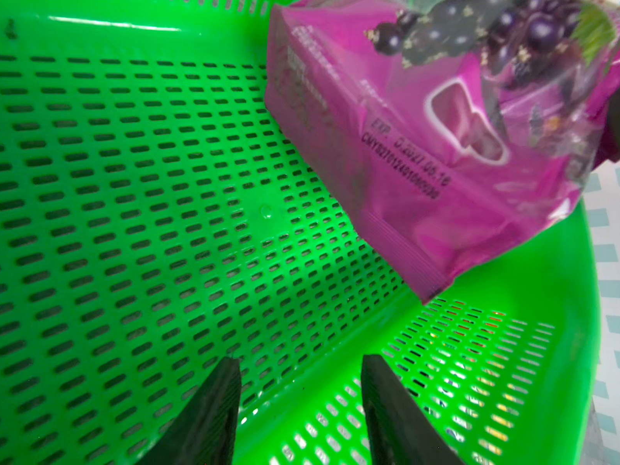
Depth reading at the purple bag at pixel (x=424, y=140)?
The depth is 0.120 m.
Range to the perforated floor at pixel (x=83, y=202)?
Estimated at 0.107 m.
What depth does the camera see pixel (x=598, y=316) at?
The camera is 0.184 m from pixel (x=598, y=316).
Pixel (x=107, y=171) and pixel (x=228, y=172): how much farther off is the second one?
Around 0.032 m, I think.
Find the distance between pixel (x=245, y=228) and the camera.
Around 0.150 m.
